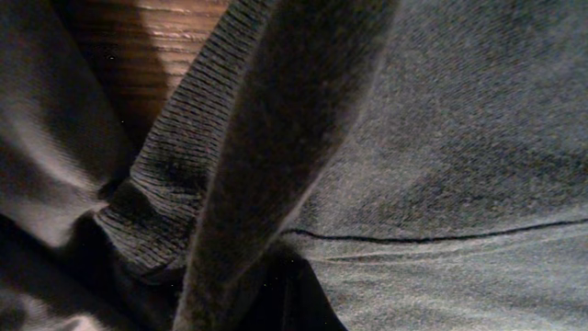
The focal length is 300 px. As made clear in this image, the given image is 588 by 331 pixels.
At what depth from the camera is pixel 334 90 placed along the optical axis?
6.5cm

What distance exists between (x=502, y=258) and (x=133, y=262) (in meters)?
0.11

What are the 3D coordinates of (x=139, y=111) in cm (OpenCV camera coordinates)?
(-3.5, -1.2, 6.7)

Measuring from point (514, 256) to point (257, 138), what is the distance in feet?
0.32

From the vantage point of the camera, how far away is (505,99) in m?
0.07

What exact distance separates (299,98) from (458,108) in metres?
0.04

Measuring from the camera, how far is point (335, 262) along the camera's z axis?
9.3cm

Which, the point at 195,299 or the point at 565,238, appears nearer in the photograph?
the point at 195,299

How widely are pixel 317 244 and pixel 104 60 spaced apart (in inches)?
2.71

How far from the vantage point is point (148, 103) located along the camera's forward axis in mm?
66

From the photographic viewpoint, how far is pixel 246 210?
73 mm

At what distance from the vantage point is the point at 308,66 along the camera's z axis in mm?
61

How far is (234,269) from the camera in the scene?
0.07 meters

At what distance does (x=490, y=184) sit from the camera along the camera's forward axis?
0.09m

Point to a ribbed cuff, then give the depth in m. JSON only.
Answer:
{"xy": [175, 138], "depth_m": 0.067}

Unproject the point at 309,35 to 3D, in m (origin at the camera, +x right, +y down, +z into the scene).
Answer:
(0.003, -0.025, 0.057)

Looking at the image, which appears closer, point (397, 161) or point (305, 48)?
point (305, 48)

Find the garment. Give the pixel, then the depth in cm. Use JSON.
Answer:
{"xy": [275, 157], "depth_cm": 7.0}
